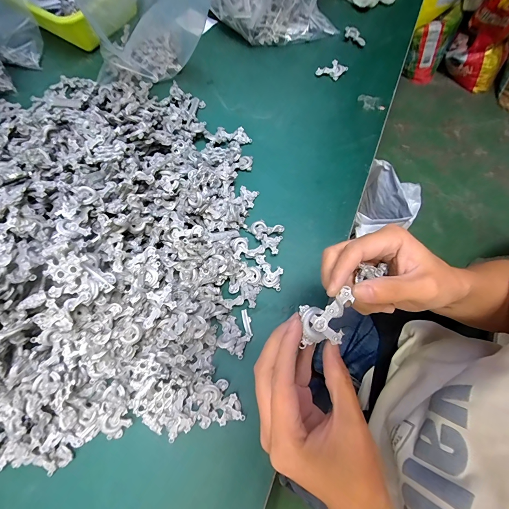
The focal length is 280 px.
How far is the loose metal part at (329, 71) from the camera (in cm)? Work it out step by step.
Endpoints: (317, 76), (336, 59)
Actual span ≈ 4.5 cm
Span in pixels = √((336 - 317)² + (76 - 59)²) = 25 px
Depth = focal length · actual span / span in pixels = 280 · 4.5 / 25 = 50.4 cm
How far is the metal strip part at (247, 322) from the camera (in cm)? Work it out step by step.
Endpoints: (244, 309), (250, 336)
Actual span ≈ 3.4 cm
Span in pixels = √((250 - 244)² + (336 - 309)²) = 28 px
Depth = focal length · actual span / span in pixels = 280 · 3.4 / 28 = 34.0 cm
